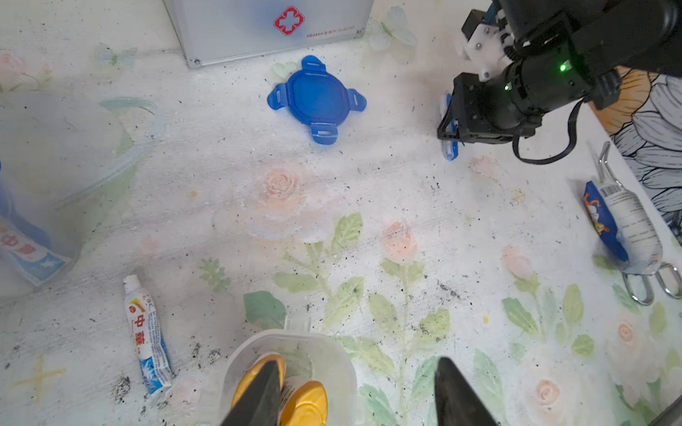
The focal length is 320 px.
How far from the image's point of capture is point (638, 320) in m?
0.416

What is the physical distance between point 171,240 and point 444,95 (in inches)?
16.00

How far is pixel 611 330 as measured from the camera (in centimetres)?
40.2

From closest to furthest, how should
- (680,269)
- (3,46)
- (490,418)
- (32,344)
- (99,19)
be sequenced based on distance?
1. (490,418)
2. (32,344)
3. (3,46)
4. (99,19)
5. (680,269)

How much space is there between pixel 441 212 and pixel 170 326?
31.5cm

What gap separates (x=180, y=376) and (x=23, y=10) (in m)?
0.427

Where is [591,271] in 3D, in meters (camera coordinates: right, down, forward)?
(0.344, 0.074, 0.426)

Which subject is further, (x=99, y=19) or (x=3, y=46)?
(x=99, y=19)

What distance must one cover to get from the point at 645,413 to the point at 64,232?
64.8 cm

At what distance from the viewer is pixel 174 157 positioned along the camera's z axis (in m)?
0.362

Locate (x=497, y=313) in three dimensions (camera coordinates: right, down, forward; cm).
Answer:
(18.6, 11.0, 37.7)

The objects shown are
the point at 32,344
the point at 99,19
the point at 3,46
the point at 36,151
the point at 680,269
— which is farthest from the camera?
the point at 680,269

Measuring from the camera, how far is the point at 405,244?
0.383m

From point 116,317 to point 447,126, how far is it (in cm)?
40.7

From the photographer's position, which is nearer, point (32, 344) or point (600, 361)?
point (32, 344)

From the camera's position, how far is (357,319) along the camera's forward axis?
342 mm

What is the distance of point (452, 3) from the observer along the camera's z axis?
57.5 cm

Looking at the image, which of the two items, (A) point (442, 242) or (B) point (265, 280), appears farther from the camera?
(A) point (442, 242)

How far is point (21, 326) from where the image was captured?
0.939 ft

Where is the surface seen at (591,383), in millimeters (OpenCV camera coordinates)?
(295, 187, 372)

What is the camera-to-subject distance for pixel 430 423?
1.057ft

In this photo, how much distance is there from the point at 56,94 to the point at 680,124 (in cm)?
86.8

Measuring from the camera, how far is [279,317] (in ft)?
1.074
